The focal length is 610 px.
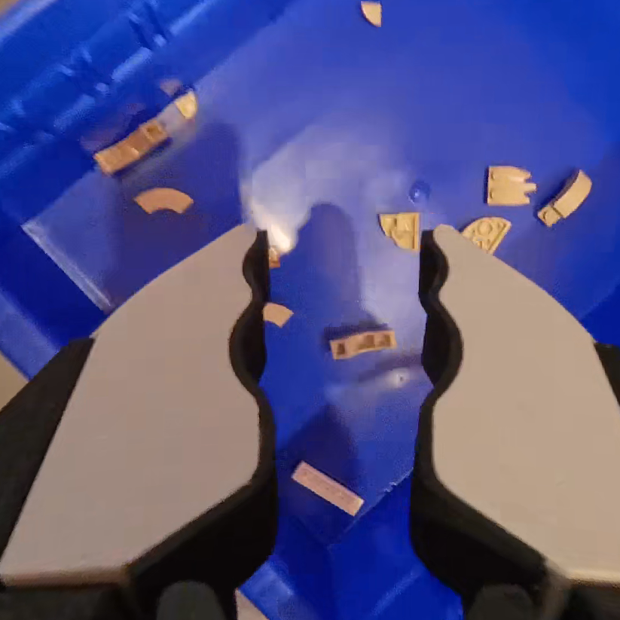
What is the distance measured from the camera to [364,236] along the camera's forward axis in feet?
0.831

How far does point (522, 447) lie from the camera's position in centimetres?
7.6

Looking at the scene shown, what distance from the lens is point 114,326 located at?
3.85 inches

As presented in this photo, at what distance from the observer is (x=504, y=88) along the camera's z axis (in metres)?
0.250

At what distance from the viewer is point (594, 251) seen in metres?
0.263

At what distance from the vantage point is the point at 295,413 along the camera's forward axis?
26.1 centimetres

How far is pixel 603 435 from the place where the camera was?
0.253 ft
